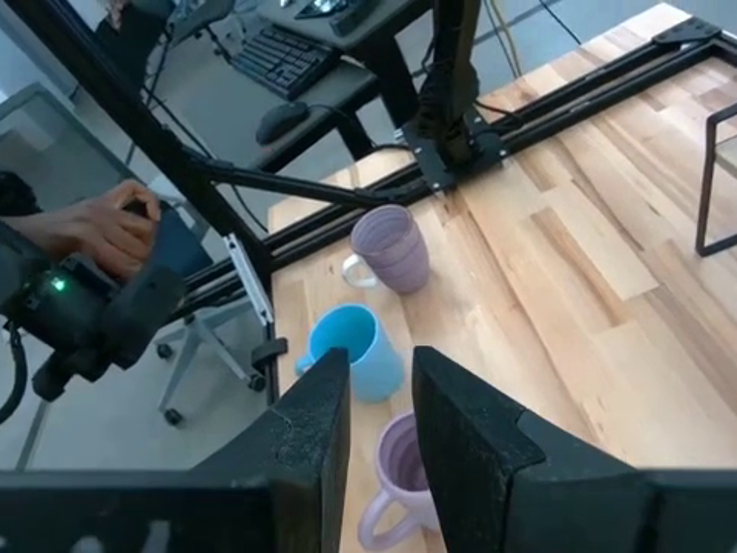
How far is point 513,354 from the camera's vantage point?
0.57 m

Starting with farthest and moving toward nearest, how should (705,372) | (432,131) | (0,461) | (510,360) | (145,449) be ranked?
(0,461) → (145,449) → (432,131) → (510,360) → (705,372)

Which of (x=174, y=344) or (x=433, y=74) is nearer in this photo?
(x=433, y=74)

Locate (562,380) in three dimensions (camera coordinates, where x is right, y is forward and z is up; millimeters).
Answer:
(200, 525, -107)

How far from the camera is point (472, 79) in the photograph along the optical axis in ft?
2.23

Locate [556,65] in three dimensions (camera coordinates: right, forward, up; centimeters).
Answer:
(31.7, 86.1, 35.7)

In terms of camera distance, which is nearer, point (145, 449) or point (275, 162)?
point (275, 162)

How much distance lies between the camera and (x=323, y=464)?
66 millimetres

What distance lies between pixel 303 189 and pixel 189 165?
6.58 inches

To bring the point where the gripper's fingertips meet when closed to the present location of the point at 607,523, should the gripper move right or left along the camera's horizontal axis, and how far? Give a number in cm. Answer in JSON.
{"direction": "right", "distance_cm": 1.7}

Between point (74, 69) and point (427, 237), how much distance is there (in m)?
0.51

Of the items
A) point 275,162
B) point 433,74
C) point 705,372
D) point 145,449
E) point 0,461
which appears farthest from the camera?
point 0,461

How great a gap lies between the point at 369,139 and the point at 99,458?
1.64 m

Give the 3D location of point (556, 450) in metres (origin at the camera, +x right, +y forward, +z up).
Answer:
(0.024, 0.064, -0.022)

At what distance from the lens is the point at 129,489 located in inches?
1.34

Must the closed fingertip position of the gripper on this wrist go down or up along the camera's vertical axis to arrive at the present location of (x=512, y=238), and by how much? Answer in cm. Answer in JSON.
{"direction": "up", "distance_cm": 6.9}

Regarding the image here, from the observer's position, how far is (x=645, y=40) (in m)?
0.80

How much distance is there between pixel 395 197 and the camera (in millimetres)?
798

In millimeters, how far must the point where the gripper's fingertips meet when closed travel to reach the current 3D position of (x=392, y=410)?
496

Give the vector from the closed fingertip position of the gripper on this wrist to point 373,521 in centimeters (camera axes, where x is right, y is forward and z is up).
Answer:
(0.0, 31.7, -19.1)

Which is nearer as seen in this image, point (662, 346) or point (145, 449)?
point (662, 346)

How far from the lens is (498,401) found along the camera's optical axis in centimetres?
7.9

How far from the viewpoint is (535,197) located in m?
0.70

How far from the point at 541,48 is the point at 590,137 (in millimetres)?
1080

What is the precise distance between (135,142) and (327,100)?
478 mm

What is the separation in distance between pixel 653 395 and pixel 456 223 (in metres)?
0.35

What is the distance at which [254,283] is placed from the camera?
0.78 meters
